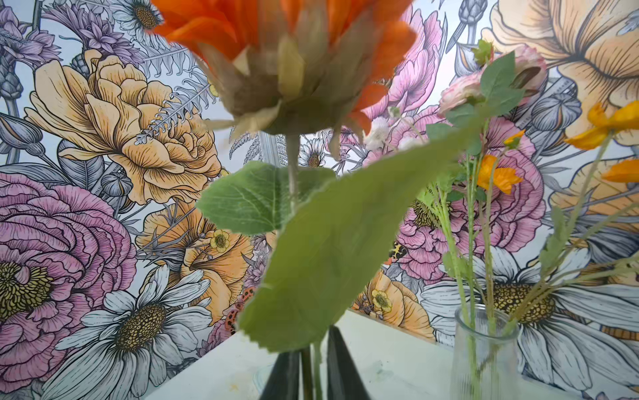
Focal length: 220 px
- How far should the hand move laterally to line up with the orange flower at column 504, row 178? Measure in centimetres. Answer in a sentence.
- Seen from the wrist camera, the orange flower at column 504, row 178 is offset from the fingertips by 27.7 centimetres right.
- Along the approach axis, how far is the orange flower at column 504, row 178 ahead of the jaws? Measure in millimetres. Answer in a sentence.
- The axial distance from the jaws to the orange flower at column 504, row 178 is 251 millimetres.
